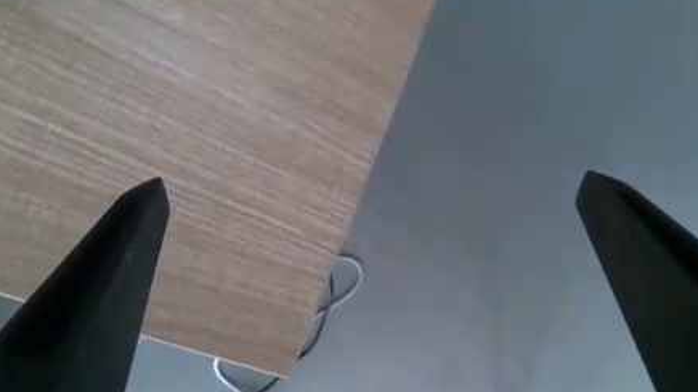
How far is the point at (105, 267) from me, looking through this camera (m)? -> Approx. 0.088 metres.
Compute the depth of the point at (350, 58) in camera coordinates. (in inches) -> Approx. 11.1 inches.
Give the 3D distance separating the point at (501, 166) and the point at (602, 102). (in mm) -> Approx. 366 millimetres.
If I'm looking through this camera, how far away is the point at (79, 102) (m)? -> Approx. 0.226 metres.
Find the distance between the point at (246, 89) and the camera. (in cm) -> Approx. 25.7 centimetres.
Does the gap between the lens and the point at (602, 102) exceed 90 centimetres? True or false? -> True.
